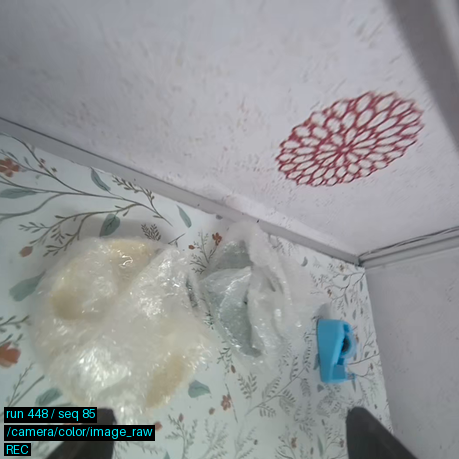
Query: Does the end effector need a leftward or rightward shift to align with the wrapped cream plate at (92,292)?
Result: left
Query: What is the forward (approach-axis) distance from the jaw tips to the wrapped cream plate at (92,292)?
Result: ~15.7 cm
